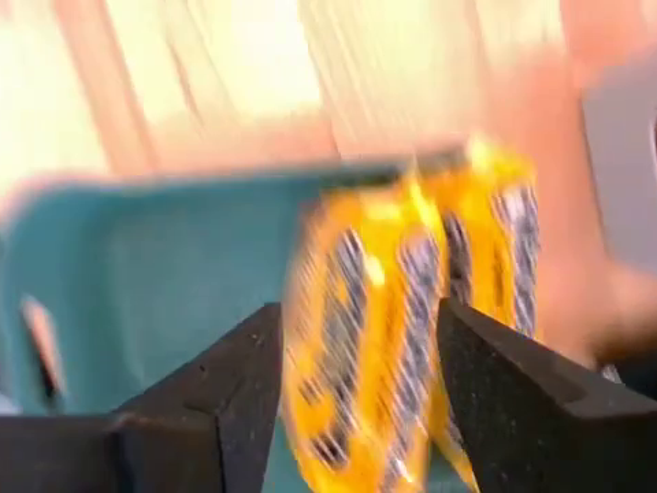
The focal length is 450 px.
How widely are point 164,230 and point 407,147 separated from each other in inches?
5.38

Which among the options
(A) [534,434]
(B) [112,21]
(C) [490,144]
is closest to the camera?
(A) [534,434]

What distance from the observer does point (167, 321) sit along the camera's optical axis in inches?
9.50

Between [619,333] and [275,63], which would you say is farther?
[619,333]

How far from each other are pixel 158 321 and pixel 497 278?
174mm

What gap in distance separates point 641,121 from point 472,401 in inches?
7.84

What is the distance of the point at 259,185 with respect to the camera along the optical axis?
0.236 m

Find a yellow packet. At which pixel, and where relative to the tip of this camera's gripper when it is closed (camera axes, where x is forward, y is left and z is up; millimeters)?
(394, 315), offset (61, -18, -7)

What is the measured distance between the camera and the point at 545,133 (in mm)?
248

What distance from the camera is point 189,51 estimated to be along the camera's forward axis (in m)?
0.222

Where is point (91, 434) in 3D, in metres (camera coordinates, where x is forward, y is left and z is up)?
(0.036, 0.019, -0.015)

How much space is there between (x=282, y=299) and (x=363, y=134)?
0.323ft

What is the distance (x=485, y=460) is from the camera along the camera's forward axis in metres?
0.084

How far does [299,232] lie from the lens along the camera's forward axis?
24.1 cm

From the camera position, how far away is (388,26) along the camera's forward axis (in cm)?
22.9

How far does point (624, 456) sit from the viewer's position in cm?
5.1

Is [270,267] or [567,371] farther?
[270,267]

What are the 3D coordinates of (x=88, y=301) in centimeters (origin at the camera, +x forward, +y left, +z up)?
(23.6, 12.9, -3.0)
